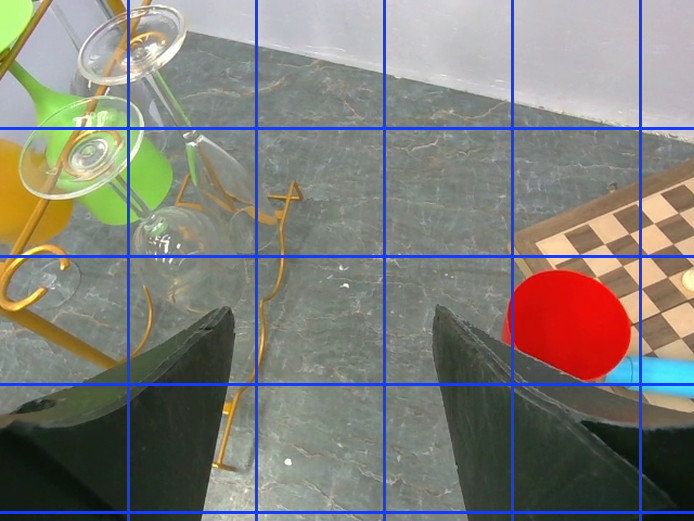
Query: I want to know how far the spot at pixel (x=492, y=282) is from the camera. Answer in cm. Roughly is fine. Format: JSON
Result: {"value_cm": 54}
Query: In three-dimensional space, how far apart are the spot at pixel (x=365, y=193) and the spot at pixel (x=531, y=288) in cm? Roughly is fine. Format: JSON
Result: {"value_cm": 30}
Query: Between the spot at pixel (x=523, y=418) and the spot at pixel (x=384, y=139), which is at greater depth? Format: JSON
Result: {"value": "spot at pixel (x=384, y=139)"}
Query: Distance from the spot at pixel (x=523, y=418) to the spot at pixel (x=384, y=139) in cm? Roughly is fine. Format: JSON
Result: {"value_cm": 62}
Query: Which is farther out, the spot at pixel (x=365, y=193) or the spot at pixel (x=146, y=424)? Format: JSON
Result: {"value": "spot at pixel (x=365, y=193)"}
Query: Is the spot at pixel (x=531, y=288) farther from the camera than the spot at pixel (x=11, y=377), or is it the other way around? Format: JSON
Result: {"value": "spot at pixel (x=11, y=377)"}
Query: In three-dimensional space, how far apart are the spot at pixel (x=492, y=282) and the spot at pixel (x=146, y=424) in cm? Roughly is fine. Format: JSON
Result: {"value_cm": 50}
